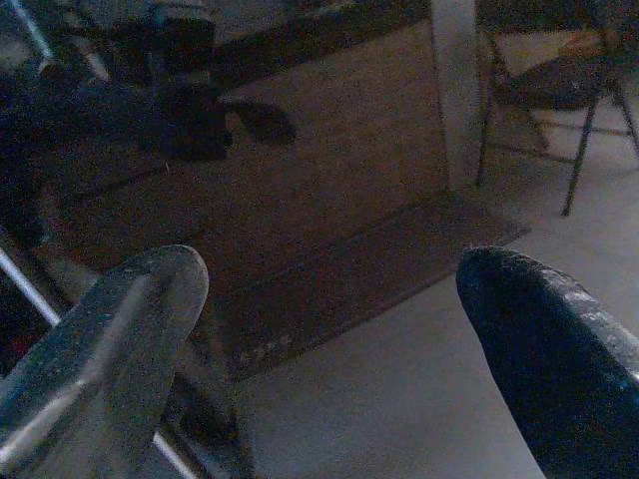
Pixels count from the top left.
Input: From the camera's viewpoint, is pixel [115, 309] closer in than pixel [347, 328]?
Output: yes
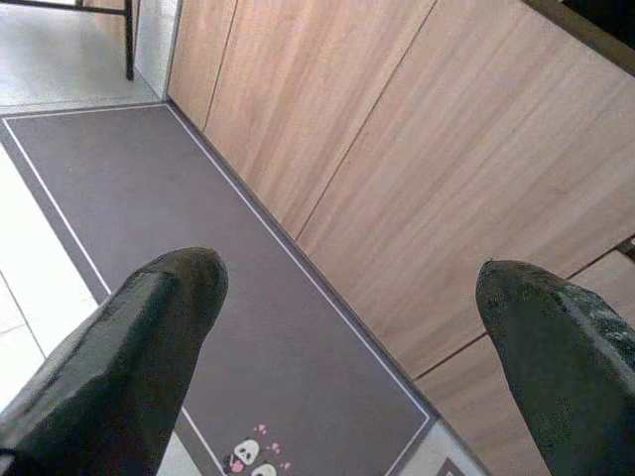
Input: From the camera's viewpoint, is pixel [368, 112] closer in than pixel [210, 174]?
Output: yes
